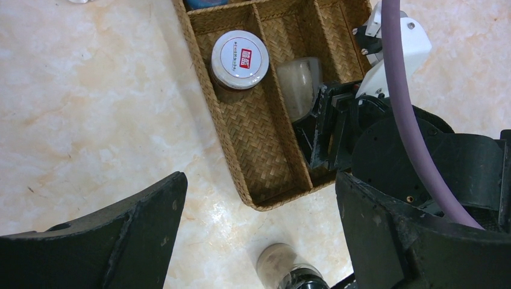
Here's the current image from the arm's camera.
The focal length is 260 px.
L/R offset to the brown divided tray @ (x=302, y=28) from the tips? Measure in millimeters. Probably 65 mm to the right.
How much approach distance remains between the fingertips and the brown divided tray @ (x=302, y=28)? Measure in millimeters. 307 mm or so.
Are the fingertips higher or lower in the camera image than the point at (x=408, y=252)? The fingertips are higher in the camera image.
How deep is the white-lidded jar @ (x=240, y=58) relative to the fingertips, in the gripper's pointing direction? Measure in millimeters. The white-lidded jar @ (x=240, y=58) is 166 mm ahead.
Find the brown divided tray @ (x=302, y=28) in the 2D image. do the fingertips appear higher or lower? The fingertips are lower in the 2D image.
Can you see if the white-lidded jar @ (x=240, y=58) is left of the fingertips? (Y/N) Y
